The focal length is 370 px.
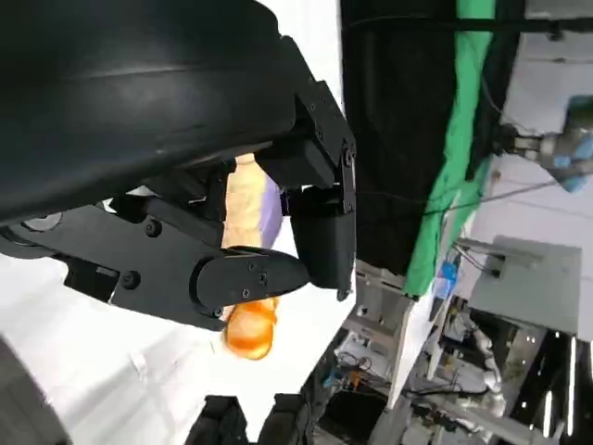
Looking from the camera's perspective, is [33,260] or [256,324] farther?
[256,324]

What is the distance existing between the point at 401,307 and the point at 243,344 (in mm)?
826

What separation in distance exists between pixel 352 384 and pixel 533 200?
5.716ft

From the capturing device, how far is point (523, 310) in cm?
126.8

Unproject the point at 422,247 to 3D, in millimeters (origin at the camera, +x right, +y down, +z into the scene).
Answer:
(342, 68, 1038)

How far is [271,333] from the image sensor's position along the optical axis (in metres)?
0.511

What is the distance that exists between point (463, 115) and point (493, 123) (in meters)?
0.299

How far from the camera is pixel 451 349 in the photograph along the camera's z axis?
260.3 centimetres

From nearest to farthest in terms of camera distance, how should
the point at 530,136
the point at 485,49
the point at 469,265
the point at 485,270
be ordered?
the point at 485,49, the point at 530,136, the point at 485,270, the point at 469,265

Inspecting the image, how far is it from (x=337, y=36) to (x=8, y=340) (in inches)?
20.46

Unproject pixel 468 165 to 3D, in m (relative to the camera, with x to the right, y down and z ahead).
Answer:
(0.495, -0.174, 1.078)

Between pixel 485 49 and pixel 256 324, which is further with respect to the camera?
pixel 485 49

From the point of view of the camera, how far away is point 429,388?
235.4 cm

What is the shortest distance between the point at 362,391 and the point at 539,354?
133.88 inches

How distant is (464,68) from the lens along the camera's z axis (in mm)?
760

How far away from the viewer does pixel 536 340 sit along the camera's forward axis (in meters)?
4.710

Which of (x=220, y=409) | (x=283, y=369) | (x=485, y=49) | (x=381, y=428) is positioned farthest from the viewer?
(x=381, y=428)

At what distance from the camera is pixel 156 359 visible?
0.386m

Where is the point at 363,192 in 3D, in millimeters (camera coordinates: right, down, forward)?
(178, -91, 1046)

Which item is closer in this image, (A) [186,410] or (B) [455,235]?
(A) [186,410]

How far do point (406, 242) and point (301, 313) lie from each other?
1.704 feet

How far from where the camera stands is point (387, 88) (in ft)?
2.823

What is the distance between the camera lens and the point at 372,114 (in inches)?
35.90
